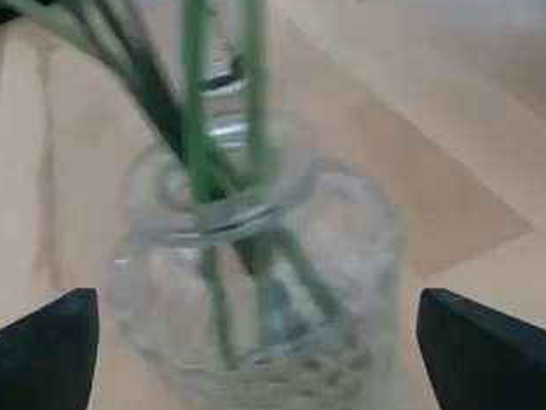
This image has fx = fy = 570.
How far away from the viewer does the point at (18,95) sit? Measure in centimeters. No need to be exact. 45 cm
Less than 5.7 cm between the lens and the point at (150,314)? True or false? false
Find the distance between the point at (438,229) and the point at (25,91). Measure in centimeters. No need to be exact. 37 cm
